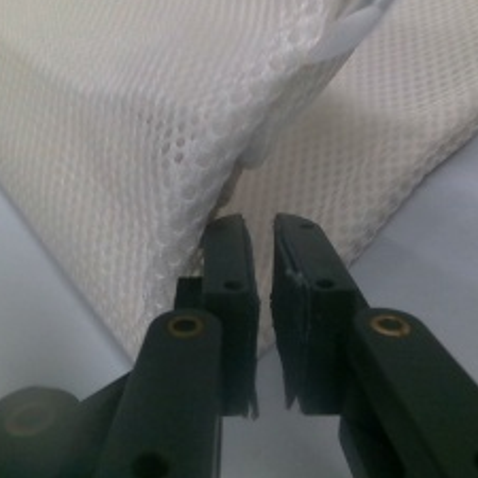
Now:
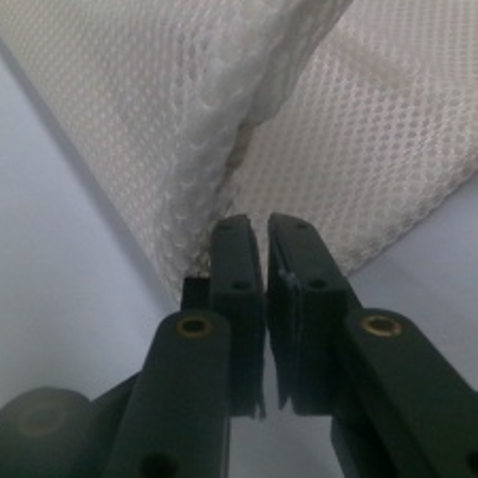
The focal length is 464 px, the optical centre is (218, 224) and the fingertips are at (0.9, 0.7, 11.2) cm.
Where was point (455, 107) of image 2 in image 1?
[373, 139]
